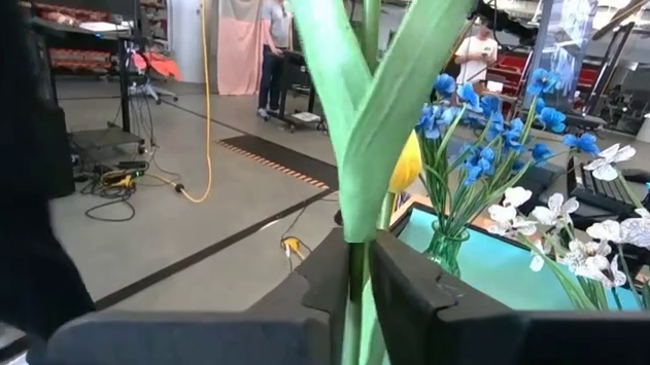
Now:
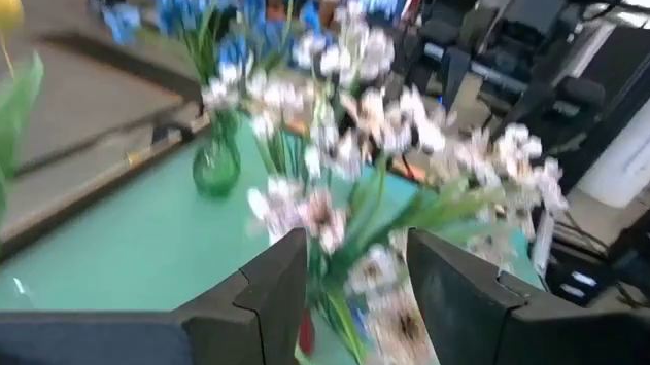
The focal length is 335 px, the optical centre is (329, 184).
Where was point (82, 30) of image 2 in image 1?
[253, 134]
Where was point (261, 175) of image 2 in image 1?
hidden
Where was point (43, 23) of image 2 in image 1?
[229, 132]
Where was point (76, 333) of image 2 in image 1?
on the gripper
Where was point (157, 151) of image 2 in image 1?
hidden
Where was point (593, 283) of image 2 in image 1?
out of view
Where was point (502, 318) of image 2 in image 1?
on the gripper
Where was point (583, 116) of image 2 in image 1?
out of view
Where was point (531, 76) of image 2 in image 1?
out of view
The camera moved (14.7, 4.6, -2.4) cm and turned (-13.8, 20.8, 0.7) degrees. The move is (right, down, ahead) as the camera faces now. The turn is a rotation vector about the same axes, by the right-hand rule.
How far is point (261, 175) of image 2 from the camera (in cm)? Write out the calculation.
Match in image 1: hidden, so can't triangulate
Depth by eye ≈ 63.1 cm
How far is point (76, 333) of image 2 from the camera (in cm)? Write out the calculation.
Match in image 1: it moves with the camera, so can't triangulate
Depth by eye ≈ 3.5 cm
